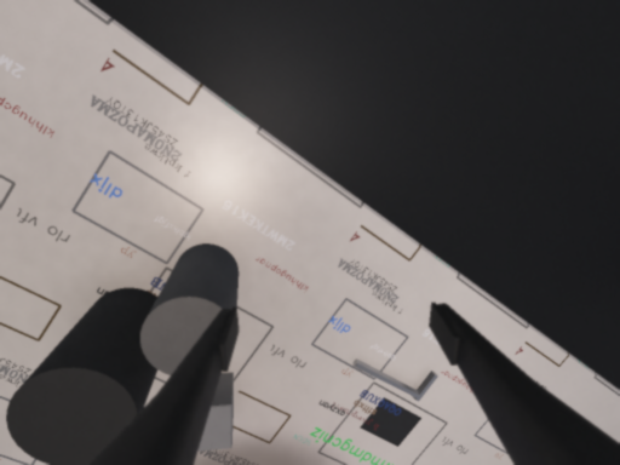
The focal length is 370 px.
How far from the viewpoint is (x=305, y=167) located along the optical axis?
0.794 ft

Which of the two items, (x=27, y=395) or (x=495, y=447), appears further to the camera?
(x=495, y=447)

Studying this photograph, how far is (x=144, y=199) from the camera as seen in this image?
0.230m

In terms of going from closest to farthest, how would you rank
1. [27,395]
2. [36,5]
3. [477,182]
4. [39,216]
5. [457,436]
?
[27,395] < [36,5] < [39,216] < [457,436] < [477,182]

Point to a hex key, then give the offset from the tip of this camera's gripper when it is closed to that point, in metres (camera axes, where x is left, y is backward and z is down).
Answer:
(397, 383), offset (-0.061, -0.151, 0.089)

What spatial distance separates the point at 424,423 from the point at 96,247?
295mm

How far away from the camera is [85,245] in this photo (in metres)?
0.232

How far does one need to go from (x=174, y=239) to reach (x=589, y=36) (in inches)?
57.75

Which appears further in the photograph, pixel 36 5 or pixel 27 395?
pixel 36 5

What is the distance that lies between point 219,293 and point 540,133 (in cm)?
135.7

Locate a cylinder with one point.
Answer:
(86, 384)

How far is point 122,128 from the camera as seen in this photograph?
218mm

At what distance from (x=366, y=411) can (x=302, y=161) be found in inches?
8.31

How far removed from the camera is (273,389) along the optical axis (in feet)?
0.926

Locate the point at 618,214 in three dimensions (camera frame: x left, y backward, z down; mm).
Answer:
(-1136, -1346, -65)

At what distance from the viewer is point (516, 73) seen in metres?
1.142

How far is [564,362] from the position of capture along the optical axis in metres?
0.325

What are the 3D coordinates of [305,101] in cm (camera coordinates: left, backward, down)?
(1.2, -106.0, -38.1)

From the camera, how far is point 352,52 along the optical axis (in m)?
1.047
